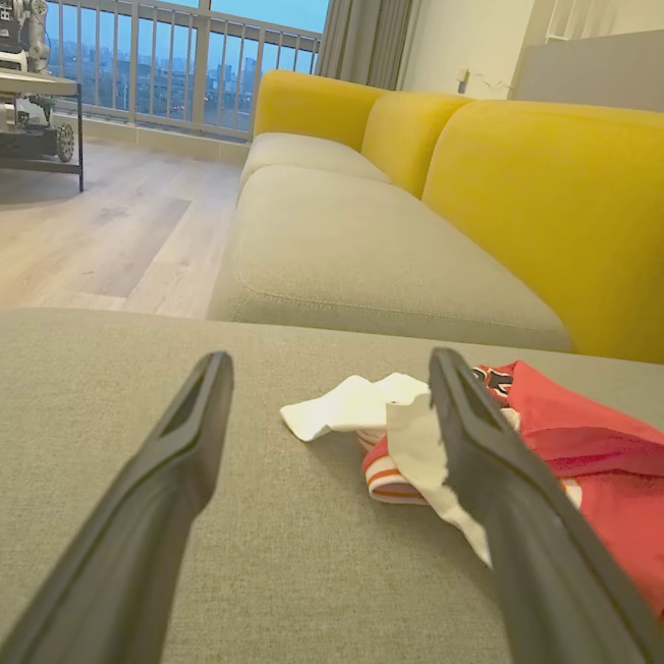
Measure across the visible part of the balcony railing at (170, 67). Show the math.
True size ≈ 83.1 cm
Opposite edges: (160, 124), (182, 5)
Size in the image = √((182 − 160)² + (124 − 5)²) = 121 px
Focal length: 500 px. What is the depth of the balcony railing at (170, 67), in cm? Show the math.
Distance from the camera = focal length × true size / size in the image = 500 × 83.1 / 121 = 343.4 cm
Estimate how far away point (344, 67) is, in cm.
350.7
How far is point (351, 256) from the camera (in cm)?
81.8
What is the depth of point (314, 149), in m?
2.180
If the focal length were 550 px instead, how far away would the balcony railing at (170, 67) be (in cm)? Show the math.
Distance from the camera = focal length × true size / size in the image = 550 × 83.1 / 121 = 377.7 cm
